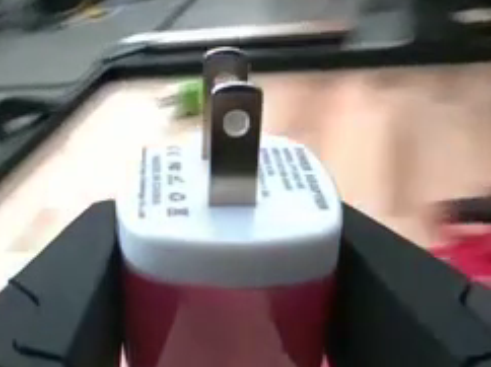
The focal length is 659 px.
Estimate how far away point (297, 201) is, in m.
0.087
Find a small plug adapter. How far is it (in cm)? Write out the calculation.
Location: (230, 270)
Edge pixels: (120, 243), (339, 243)
Span in pixels = 339 - 120 = 219 px
Real span ≈ 2.8 cm
Depth = focal length · real span / span in pixels = 659 · 2.8 / 219 = 8.4 cm
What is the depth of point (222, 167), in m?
0.085
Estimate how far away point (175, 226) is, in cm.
8.2
